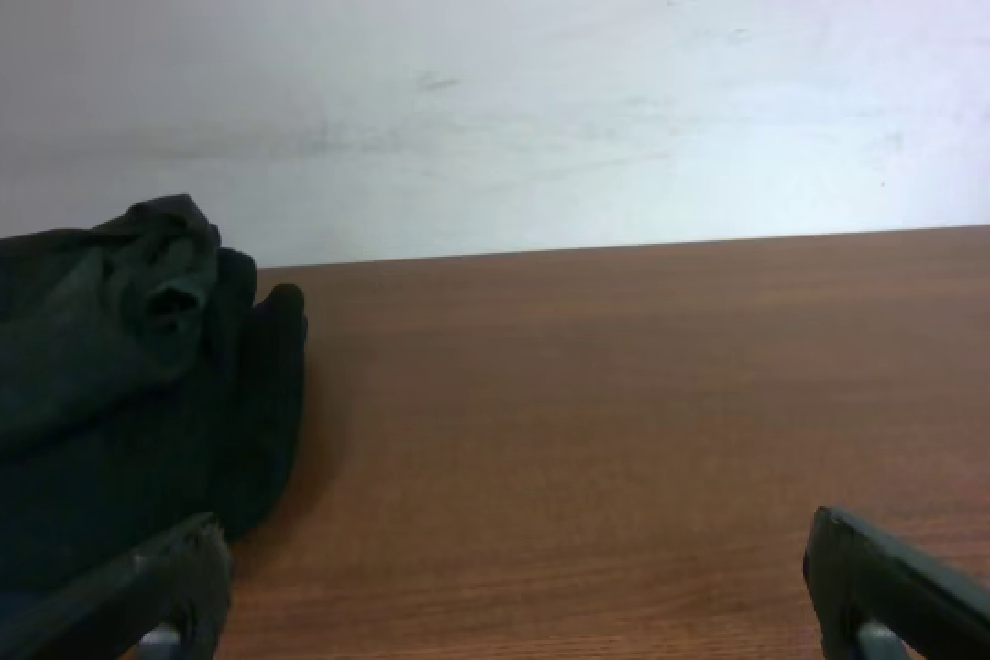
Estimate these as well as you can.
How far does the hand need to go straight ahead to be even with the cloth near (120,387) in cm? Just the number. 16.4
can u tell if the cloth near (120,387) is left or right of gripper left
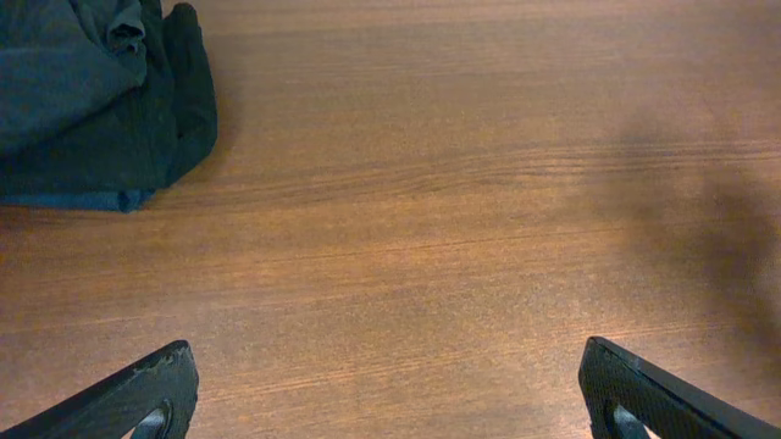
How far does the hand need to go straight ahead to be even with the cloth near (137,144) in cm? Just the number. 27.1
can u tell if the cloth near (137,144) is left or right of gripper left
